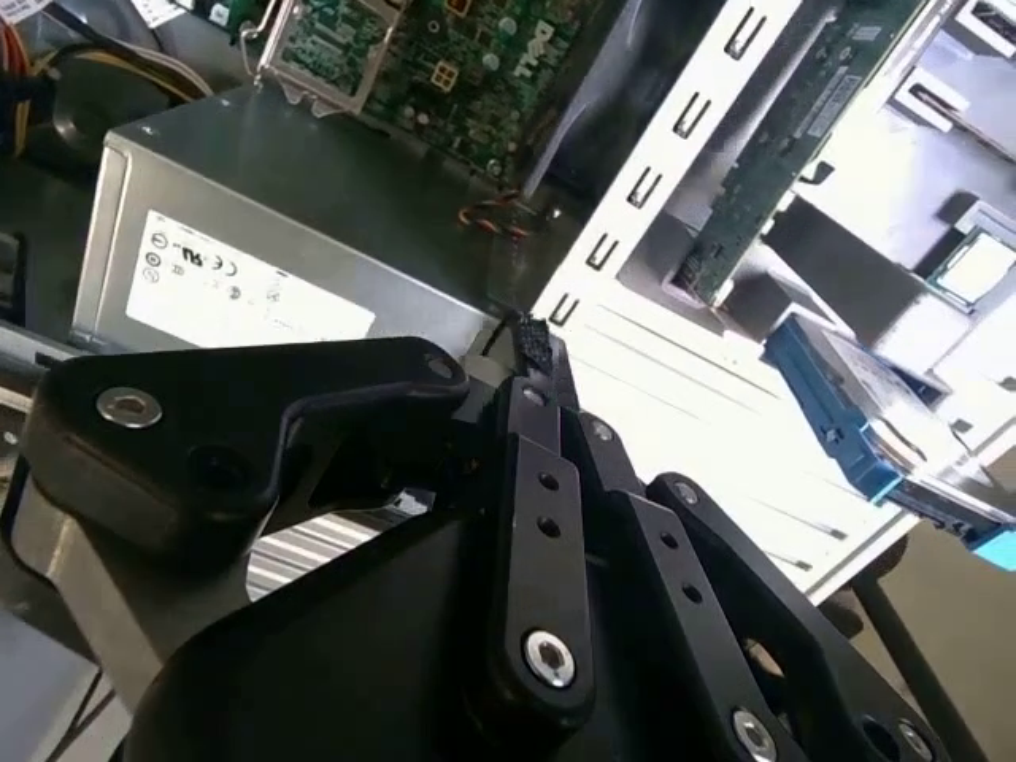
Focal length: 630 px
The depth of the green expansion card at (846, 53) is 0.260 meters.
